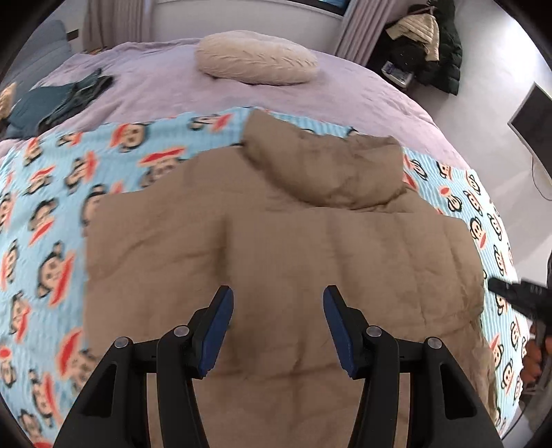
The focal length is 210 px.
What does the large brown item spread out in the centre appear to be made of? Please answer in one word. Fabric
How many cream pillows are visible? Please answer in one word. One
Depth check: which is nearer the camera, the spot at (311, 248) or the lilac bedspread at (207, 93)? Should be the spot at (311, 248).
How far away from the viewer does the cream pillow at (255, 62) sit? Roughly 38.2cm.
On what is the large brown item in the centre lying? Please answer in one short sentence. The brown item is lying on a light blue sheet with a cartoon animal pattern.
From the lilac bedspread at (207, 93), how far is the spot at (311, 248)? About 42.3cm, straight-line.
